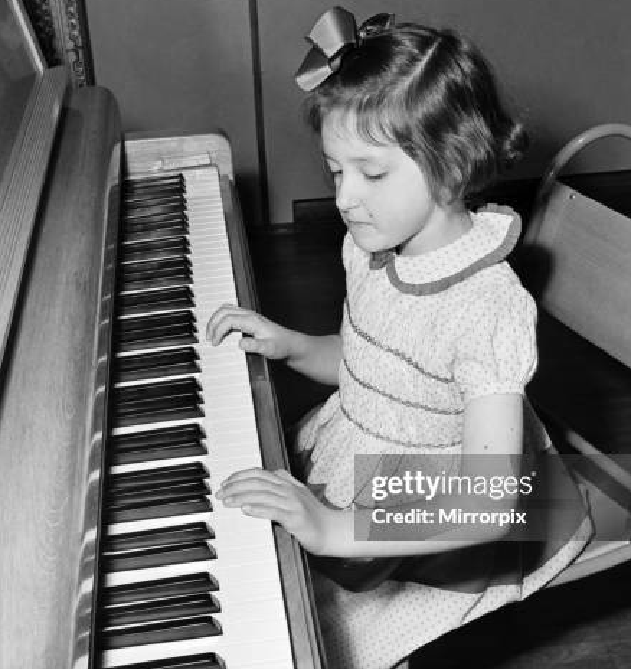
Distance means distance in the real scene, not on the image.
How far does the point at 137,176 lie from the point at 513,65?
2.41 metres

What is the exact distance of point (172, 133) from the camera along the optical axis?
2236 millimetres

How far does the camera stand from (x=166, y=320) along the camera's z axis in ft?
5.44

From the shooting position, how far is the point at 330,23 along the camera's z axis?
1.43 metres

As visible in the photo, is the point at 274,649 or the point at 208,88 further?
the point at 208,88

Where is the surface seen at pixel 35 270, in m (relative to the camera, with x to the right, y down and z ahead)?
(-0.35, -0.08, 1.42)

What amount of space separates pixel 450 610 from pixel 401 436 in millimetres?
257

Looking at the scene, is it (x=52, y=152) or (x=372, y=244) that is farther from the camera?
(x=52, y=152)

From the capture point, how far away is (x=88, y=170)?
173 centimetres

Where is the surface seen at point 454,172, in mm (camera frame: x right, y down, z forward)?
(177, -206, 1439)

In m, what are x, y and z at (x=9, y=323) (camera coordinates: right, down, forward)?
(-0.34, -0.01, 1.23)

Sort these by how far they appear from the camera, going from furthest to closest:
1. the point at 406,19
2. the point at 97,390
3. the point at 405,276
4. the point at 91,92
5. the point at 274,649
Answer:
the point at 406,19 → the point at 91,92 → the point at 405,276 → the point at 97,390 → the point at 274,649

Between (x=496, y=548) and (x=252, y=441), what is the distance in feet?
1.46

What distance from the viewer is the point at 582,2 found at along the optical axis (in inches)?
164

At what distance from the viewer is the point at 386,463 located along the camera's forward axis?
1617mm

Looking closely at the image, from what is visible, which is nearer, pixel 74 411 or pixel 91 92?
pixel 74 411

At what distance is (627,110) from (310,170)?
4.08 feet

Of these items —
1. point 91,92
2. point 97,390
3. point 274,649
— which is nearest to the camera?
point 274,649

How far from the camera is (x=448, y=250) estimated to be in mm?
1519

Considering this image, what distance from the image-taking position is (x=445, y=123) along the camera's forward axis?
143cm

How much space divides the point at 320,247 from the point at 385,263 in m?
2.69

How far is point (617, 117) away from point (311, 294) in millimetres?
1447

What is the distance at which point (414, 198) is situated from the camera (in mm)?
1441
